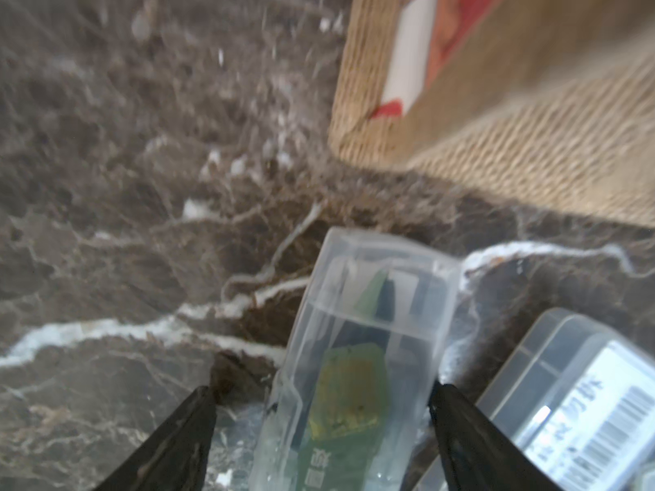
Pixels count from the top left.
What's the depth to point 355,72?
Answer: About 8.1 cm.
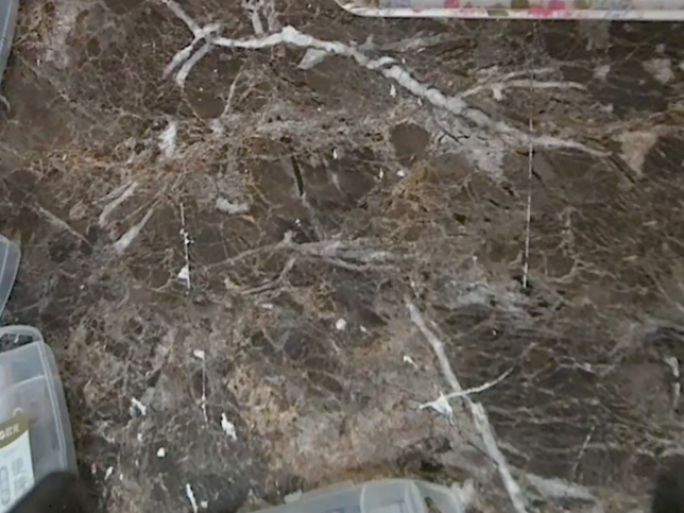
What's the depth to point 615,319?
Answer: About 24.5 cm.
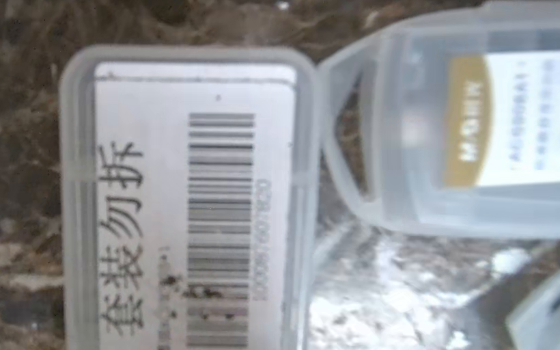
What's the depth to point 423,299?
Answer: About 12.7 cm.
